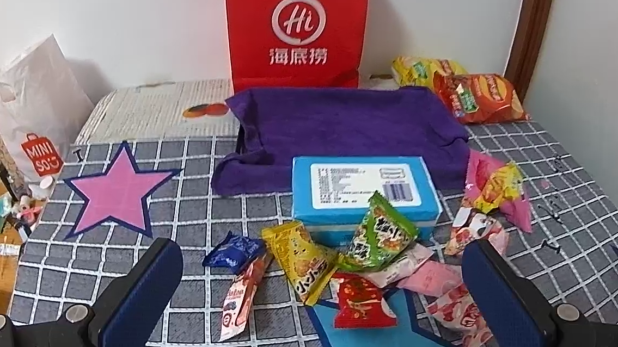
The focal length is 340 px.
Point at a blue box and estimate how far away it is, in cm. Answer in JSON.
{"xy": [333, 189], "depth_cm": 34.6}
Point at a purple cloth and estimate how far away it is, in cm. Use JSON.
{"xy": [285, 122], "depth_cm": 53.0}
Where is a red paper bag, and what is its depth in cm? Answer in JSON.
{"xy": [297, 2], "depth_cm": 47.8}
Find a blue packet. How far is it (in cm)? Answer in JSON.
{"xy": [236, 249], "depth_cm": 30.8}
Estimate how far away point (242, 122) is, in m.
0.47
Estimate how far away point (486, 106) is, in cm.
55.9
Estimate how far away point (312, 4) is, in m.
0.48
